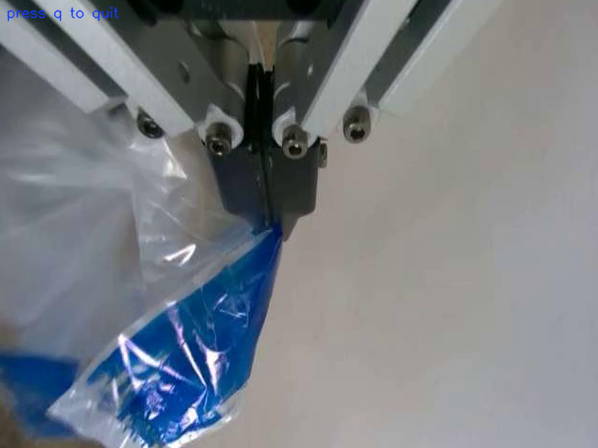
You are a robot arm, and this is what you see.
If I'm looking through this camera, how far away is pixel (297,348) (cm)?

Its depth is about 41.0 centimetres.

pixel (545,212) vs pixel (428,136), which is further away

That would be pixel (428,136).

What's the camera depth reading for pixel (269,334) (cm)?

That's 45.2 centimetres.

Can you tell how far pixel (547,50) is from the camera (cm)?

Its depth is about 29.4 centimetres.

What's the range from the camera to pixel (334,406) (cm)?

Around 34.8 centimetres.

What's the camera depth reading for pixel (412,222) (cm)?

Maybe 34.4 centimetres.

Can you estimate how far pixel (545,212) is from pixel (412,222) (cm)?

11.9 centimetres or so.

